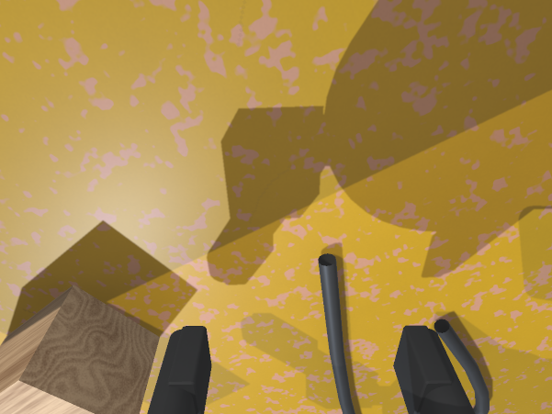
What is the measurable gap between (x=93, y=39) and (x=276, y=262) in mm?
87

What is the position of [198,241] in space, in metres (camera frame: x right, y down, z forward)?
(-0.027, 0.012, 0.125)

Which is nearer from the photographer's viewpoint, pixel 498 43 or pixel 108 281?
pixel 498 43

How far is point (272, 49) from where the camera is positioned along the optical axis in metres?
0.091

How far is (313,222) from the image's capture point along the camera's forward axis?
122 millimetres

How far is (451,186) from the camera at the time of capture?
116 mm

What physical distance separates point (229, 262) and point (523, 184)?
101 mm

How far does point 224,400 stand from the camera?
0.601ft

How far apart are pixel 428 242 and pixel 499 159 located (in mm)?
35

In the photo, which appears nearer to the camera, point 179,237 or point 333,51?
point 333,51

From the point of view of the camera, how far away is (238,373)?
6.69 inches

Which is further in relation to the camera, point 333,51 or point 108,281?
point 108,281

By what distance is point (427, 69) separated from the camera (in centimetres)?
9.5

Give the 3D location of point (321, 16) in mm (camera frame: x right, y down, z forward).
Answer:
(11, -46, 87)

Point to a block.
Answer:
[70,368]

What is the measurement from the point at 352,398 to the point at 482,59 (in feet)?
0.542

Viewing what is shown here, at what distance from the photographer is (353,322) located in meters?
0.152

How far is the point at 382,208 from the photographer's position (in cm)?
12.0
